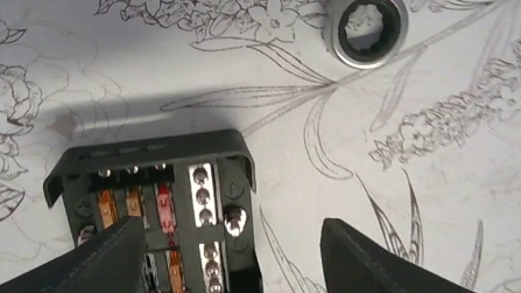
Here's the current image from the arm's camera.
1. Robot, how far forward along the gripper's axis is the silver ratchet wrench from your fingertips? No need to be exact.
105 millimeters
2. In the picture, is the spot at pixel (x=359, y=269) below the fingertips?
yes
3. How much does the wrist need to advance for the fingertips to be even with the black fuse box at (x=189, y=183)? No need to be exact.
41 millimeters
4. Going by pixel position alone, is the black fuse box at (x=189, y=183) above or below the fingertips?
above
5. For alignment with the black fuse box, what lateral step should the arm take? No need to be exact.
left 14 millimeters
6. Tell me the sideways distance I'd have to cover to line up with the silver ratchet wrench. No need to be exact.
right 67 millimeters
